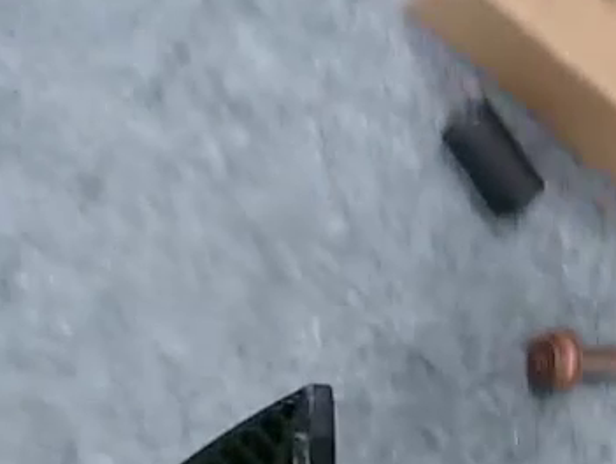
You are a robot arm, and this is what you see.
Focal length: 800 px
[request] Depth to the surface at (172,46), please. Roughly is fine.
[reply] 23 cm.
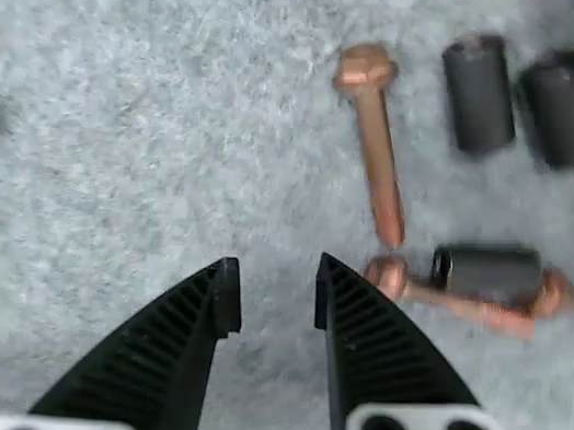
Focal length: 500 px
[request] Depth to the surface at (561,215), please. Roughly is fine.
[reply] 19 cm.
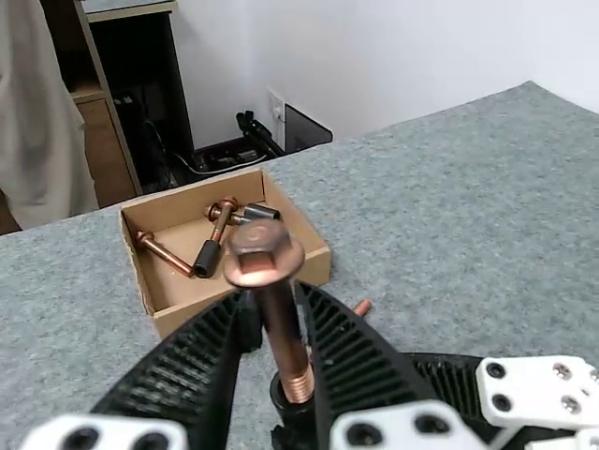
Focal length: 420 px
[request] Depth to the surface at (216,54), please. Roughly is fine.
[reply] 176 cm.
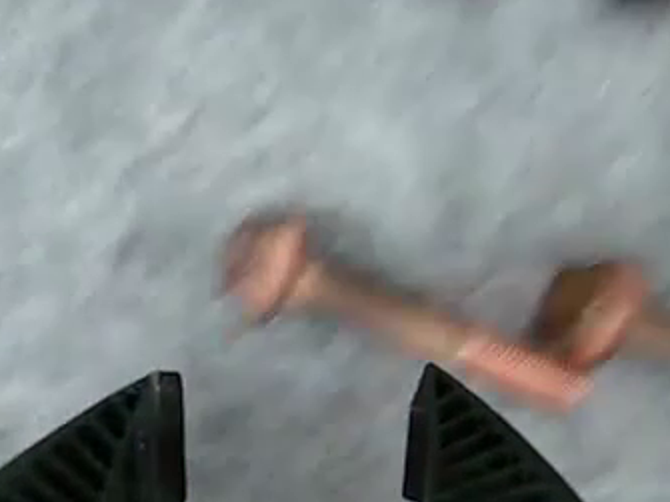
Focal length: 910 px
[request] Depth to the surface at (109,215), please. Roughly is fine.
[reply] 16 cm.
